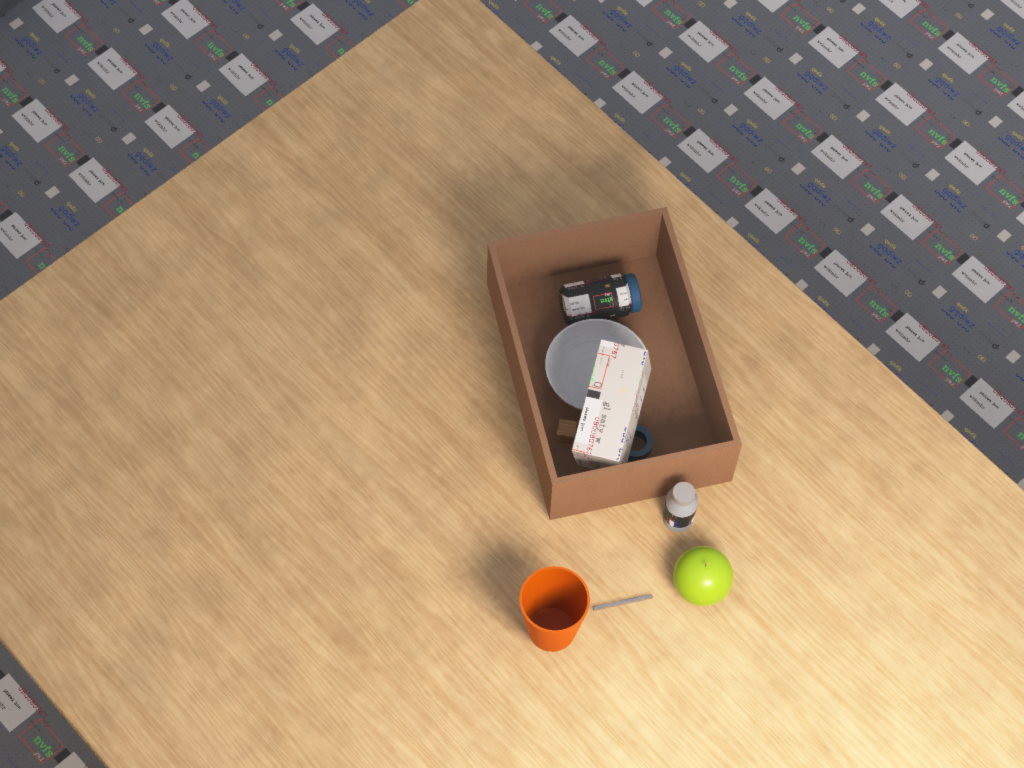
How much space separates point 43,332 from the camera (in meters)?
2.86

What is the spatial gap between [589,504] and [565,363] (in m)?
0.23

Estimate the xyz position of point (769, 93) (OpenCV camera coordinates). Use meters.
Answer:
(0.508, -0.573, 3.944)

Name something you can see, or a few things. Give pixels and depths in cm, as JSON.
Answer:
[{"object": "jar", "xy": [600, 298], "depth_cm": 282.4}]

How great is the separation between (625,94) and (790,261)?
1.585ft

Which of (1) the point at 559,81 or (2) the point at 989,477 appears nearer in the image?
(2) the point at 989,477

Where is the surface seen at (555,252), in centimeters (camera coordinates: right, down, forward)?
(6.2, -18.7, 284.7)

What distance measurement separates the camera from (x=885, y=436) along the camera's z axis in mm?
2801

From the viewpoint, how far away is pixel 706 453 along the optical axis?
8.720 ft

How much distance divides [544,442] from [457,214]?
0.46 m

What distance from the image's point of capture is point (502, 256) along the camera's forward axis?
2822mm

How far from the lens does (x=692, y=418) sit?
2.81 metres

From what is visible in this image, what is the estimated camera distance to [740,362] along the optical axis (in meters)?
2.85

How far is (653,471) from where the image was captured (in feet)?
8.76

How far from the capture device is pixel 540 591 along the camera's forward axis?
8.624 ft

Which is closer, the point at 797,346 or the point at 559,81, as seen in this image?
the point at 797,346

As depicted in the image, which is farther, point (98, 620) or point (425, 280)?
point (425, 280)

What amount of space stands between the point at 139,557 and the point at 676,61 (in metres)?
1.75
